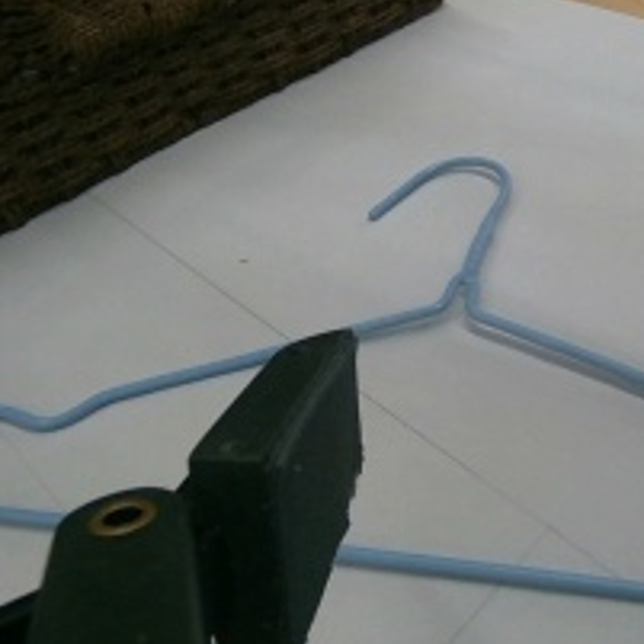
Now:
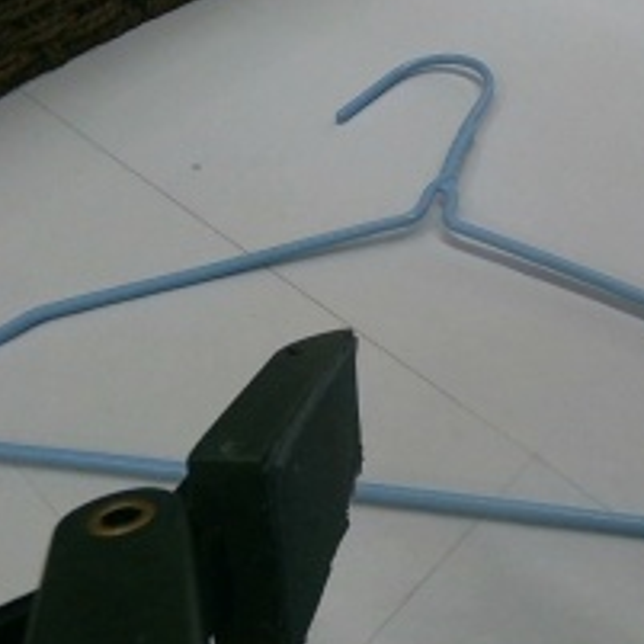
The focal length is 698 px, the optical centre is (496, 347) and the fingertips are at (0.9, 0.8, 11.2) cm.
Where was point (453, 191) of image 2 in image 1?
[474, 283]
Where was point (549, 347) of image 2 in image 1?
[563, 427]
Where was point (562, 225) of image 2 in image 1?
[574, 314]
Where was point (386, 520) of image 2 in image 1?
[413, 587]
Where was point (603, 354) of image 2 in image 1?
[614, 434]
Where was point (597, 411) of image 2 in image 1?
[608, 487]
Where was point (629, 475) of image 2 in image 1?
[639, 546]
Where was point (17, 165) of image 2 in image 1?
[85, 261]
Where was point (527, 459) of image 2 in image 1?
[542, 531]
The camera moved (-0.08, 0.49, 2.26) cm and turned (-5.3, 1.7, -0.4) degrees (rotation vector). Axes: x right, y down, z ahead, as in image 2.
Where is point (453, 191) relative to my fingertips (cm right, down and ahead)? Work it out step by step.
Same point in image 1: (474, 283)
Lens distortion: small
Without the rotation = (474, 283) rotated by (5.3, -1.7, 0.4) degrees = (453, 217)
Parallax in y = 217 - 191 = 26 px
Pixels from centre = 217 - 347 = -130 px
Depth = (focal length × move down - pixels from centre × move ahead) / parallax = (698 × 0.49 - (-130) × 2.26) / 26 = (342.02 - (-293.8)) / 26 = 635.82 / 26 = 24.5 cm
Right of the camera = (x - centre x) × depth / focal length = (453 - 496) × 24.5 / 698 = -1.5 cm
Down from the camera = (y - centre y) × depth / focal length = (191 - 347) × 24.5 / 698 = -5.5 cm
Offset = (right, down, depth) - fingertips = (-1.5, -5.5, 24.5) - (0.9, 0.8, 11.2) = (-2.4, -6.3, 13.3) cm
Between the fingers? no
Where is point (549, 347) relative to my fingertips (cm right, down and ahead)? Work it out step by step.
Same point in image 1: (563, 427)
Lens distortion: small
Without the rotation = (563, 427) rotated by (5.3, -1.7, 0.4) degrees = (541, 362)
Parallax in y = 362 - 347 = 15 px
Pixels from centre = 362 - 347 = 15 px
Depth = (focal length × move down - pixels from centre × move ahead) / parallax = (698 × 0.49 - 15 × 2.26) / 15 = (342.02 - 33.9) / 15 = 308.12 / 15 = 20.5 cm
Right of the camera = (x - centre x) × depth / focal length = (549 - 496) × 20.5 / 698 = 1.6 cm
Down from the camera = (y - centre y) × depth / focal length = (347 - 347) × 20.5 / 698 = 0.0 cm
Offset = (right, down, depth) - fingertips = (1.6, 0.0, 20.5) - (0.9, 0.8, 11.2) = (0.7, -0.8, 9.3) cm
Between the fingers? no
